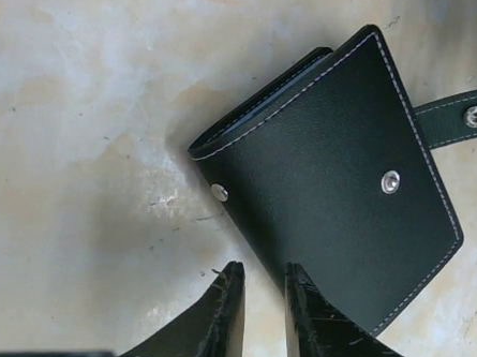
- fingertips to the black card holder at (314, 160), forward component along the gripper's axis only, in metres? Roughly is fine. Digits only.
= 0.03
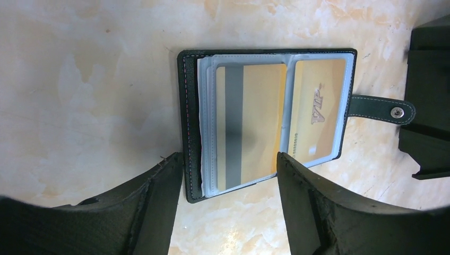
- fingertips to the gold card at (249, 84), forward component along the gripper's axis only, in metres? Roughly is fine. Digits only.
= 0.04
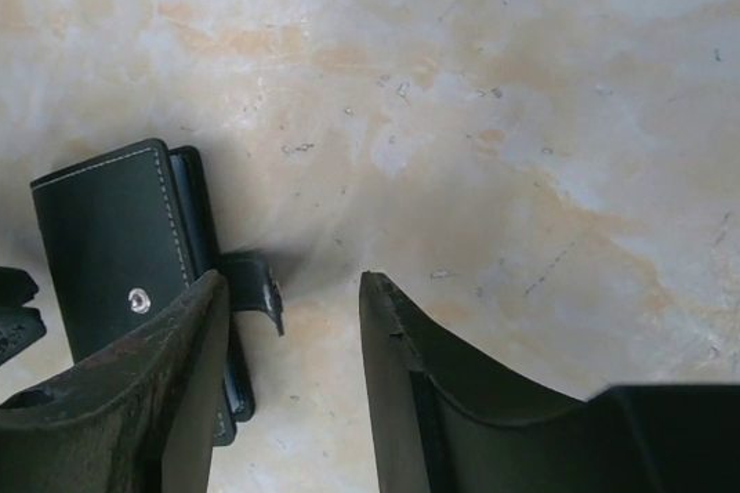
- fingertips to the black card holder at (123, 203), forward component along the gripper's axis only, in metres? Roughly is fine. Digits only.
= 0.05
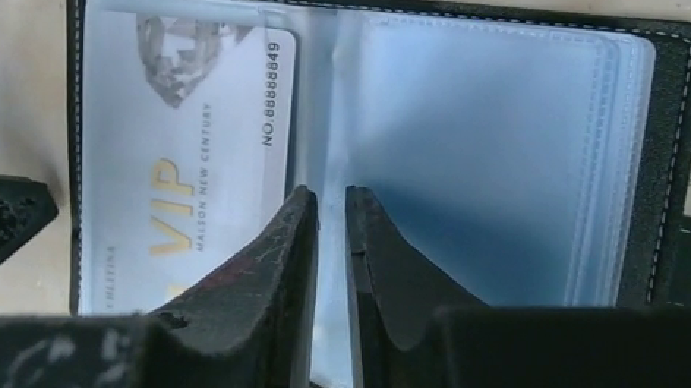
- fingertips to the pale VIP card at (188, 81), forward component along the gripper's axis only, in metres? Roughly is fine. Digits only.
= 0.03
